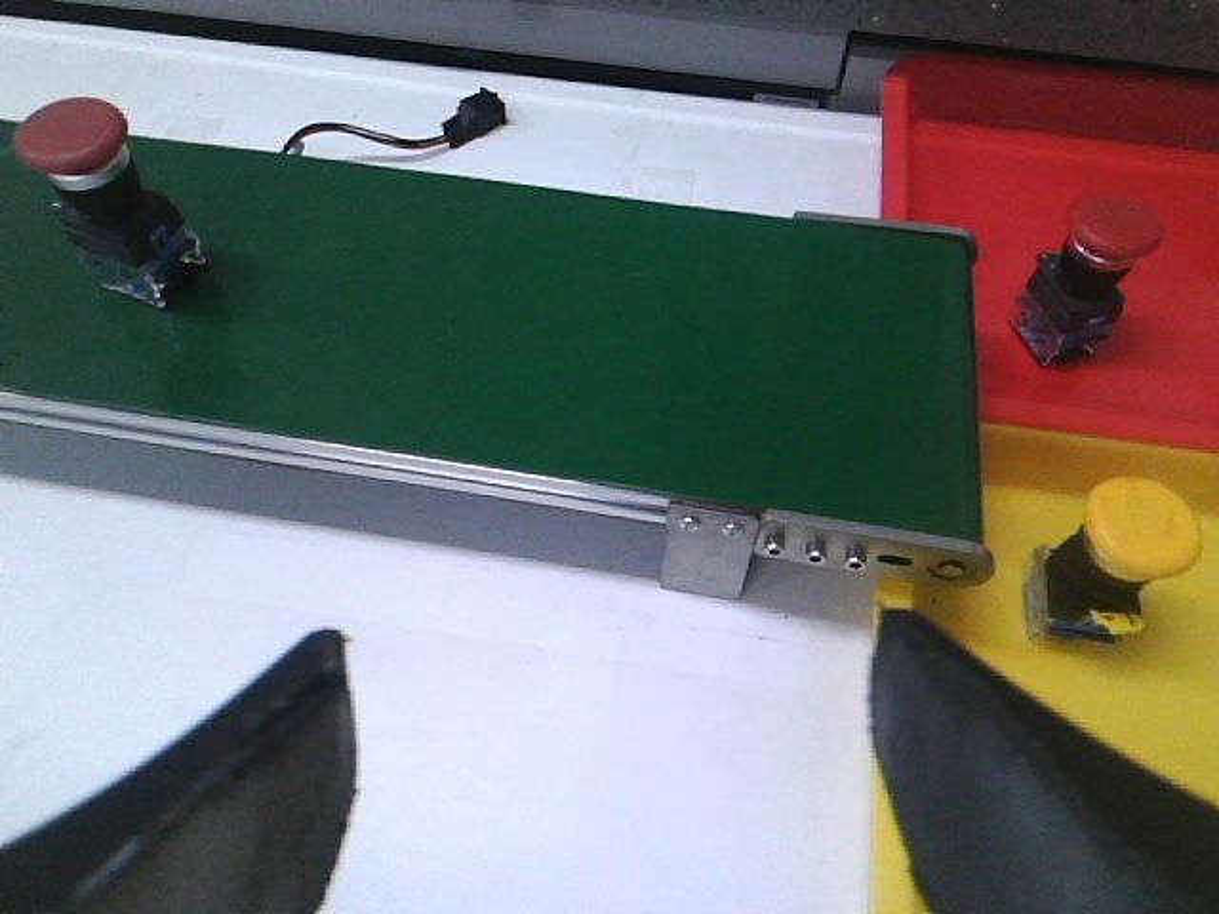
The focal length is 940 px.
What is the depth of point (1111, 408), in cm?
43.9
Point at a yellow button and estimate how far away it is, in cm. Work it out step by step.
Location: (1145, 534)
Opposite edges: (1086, 536), (1195, 518)
Size in pixels = √((1195 − 1086)² + (536 − 518)²) = 110 px
Physical size ≈ 3.7 cm
Distance = focal length × physical size / size in pixels = 940 × 3.7 / 110 = 31.6 cm
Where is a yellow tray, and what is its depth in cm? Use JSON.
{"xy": [1139, 694], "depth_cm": 36.7}
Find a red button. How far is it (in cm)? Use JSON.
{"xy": [73, 134], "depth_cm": 32.8}
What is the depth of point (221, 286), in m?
0.39
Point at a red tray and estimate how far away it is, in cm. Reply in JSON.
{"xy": [997, 143], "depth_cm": 54.3}
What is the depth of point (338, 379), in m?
0.36
